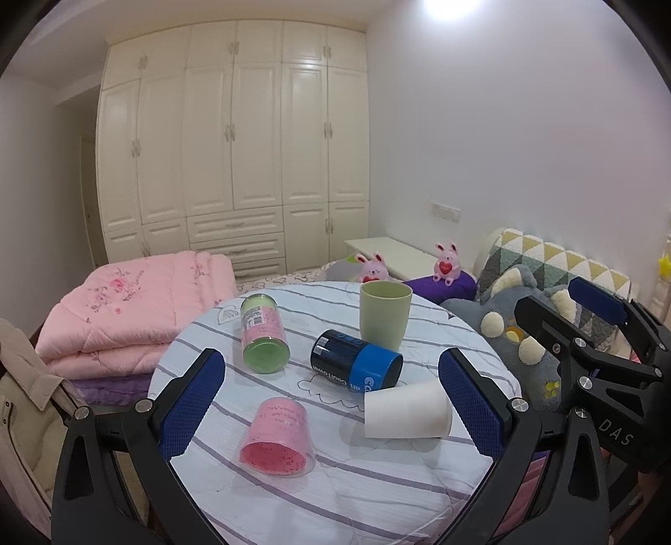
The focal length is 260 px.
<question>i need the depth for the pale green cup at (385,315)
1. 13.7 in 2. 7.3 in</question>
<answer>1.</answer>
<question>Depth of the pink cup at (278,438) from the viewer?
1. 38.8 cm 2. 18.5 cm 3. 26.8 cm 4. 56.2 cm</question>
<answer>2.</answer>
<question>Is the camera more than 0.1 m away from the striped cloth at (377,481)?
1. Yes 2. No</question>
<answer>1.</answer>
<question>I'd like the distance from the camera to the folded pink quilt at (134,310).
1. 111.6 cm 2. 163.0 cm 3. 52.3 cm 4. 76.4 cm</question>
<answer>4.</answer>
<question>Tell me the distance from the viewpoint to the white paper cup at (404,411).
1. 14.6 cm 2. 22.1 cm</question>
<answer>2.</answer>
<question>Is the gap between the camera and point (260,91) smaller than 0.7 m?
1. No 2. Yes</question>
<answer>1.</answer>
